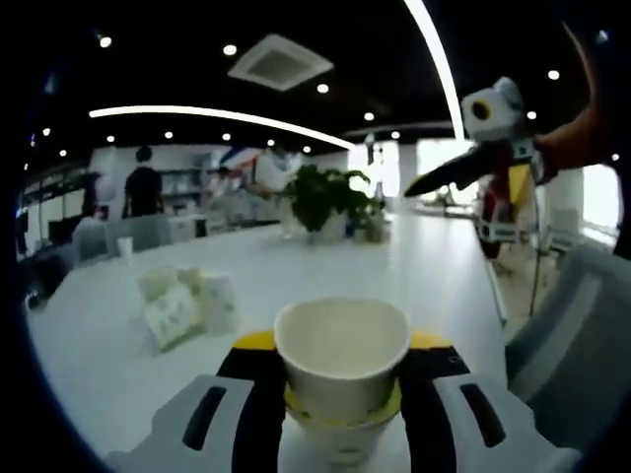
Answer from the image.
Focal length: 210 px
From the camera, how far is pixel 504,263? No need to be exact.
From where the picture was taken, pixel 504,263 is about 101 in away.

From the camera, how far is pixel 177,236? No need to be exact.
From where the picture was taken, pixel 177,236 is about 83 in away.

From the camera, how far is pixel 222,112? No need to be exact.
From where the picture was taken, pixel 222,112 is about 108 in away.

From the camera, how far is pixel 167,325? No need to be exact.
From where the picture was taken, pixel 167,325 is about 7 in away.

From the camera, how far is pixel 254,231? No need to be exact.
From where the picture was taken, pixel 254,231 is about 44 in away.

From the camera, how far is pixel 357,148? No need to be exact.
From where the picture was taken, pixel 357,148 is about 225 in away.

